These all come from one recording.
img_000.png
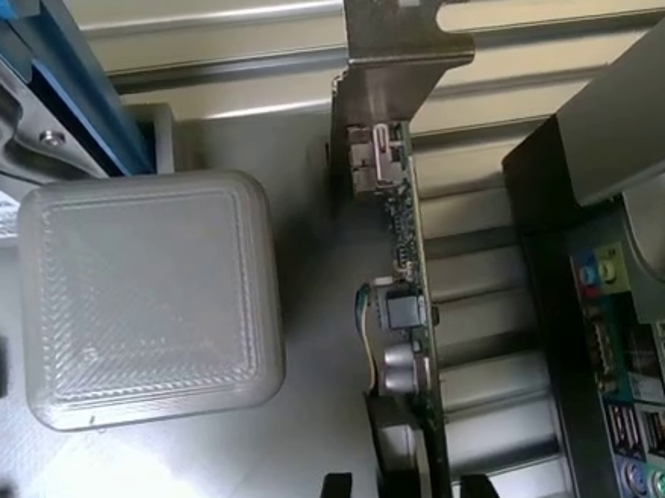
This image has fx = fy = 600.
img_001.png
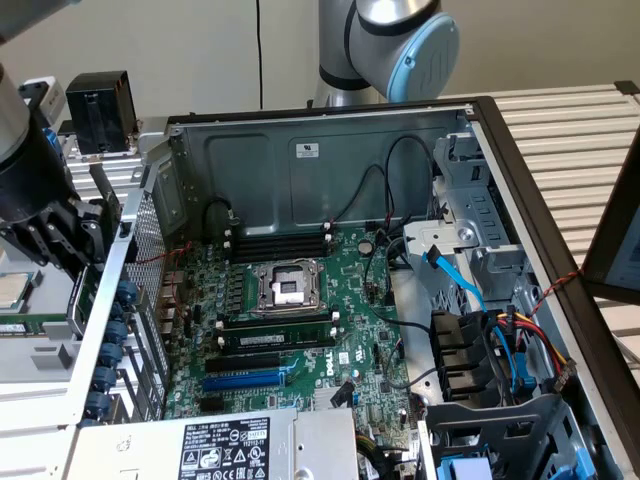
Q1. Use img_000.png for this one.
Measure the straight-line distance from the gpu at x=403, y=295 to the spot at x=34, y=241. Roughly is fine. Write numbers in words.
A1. eight centimetres

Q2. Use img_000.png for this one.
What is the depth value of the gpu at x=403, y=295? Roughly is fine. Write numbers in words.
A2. thirteen centimetres

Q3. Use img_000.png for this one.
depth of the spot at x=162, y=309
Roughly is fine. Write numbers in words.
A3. seven centimetres

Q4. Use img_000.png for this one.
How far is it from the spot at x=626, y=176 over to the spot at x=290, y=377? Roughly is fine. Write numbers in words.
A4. twelve centimetres

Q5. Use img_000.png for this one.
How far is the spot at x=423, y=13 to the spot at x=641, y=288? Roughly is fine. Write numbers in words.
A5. twelve centimetres

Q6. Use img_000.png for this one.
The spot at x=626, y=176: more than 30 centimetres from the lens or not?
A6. no

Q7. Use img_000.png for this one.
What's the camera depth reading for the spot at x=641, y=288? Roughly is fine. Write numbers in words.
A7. seventeen centimetres

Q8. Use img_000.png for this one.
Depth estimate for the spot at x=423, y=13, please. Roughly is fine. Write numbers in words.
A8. nine centimetres

